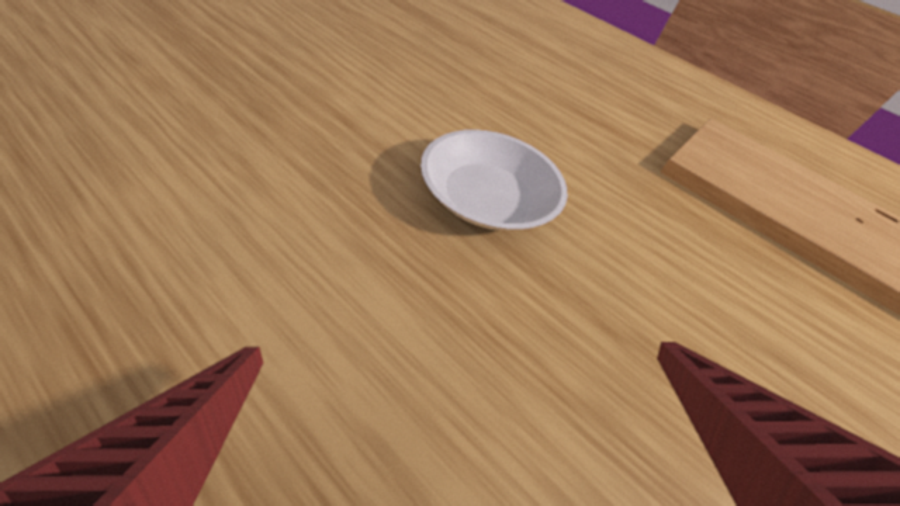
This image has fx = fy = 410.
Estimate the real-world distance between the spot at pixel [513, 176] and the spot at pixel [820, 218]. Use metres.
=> 0.199
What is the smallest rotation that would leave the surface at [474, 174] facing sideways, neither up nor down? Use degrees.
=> 90
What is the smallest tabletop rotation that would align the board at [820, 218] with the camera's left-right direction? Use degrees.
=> 42
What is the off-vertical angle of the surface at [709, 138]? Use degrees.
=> 90
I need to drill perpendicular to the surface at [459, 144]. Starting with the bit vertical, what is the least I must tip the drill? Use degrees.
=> 52
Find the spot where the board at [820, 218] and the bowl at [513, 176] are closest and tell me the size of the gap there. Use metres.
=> 0.095
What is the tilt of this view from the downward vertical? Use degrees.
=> 42
